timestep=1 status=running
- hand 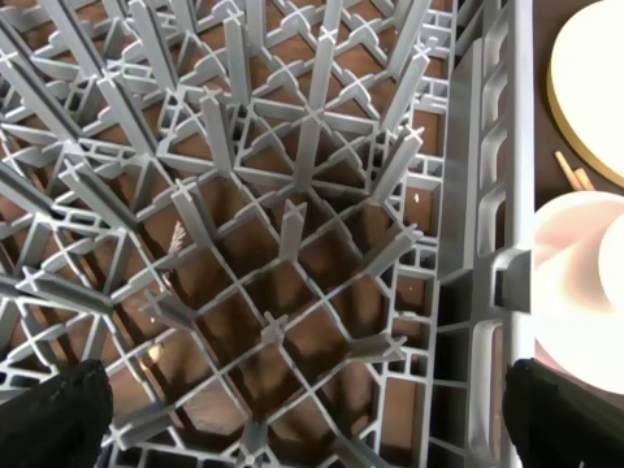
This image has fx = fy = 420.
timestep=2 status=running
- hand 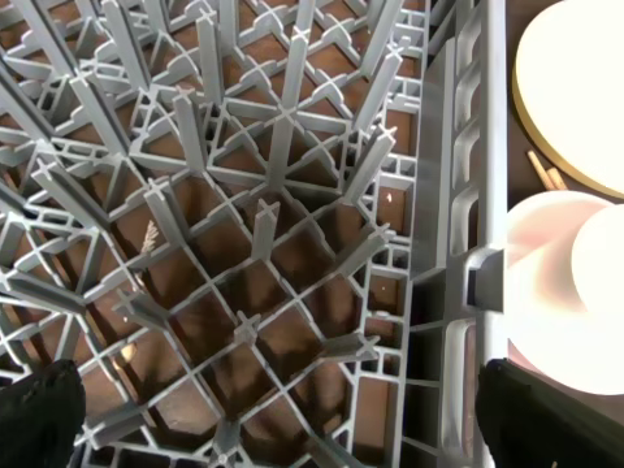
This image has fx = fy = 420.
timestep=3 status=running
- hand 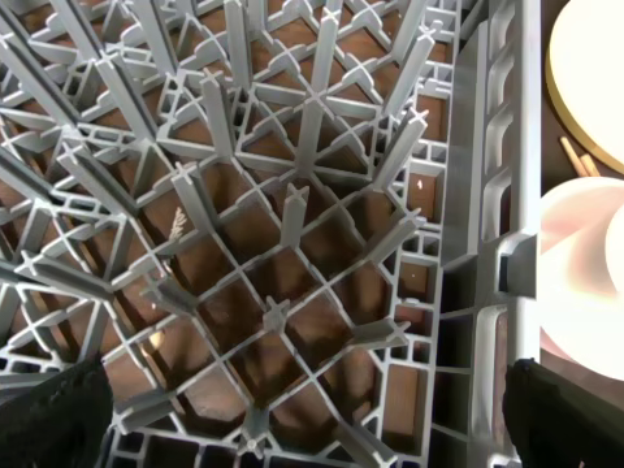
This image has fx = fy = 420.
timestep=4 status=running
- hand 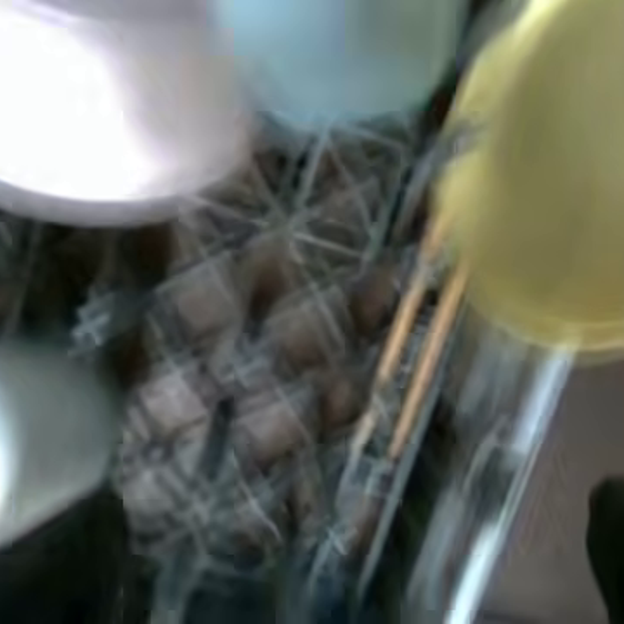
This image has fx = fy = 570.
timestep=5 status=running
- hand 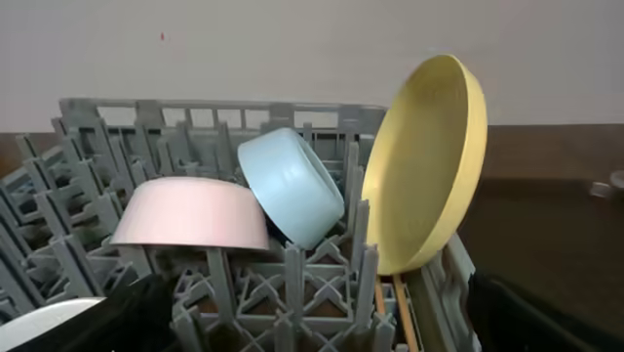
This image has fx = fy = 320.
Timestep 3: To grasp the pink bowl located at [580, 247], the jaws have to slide right.
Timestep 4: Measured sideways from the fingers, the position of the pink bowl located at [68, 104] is 81 mm left.
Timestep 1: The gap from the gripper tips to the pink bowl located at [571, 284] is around 198 mm.
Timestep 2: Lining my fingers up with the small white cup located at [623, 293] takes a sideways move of 167 mm right.
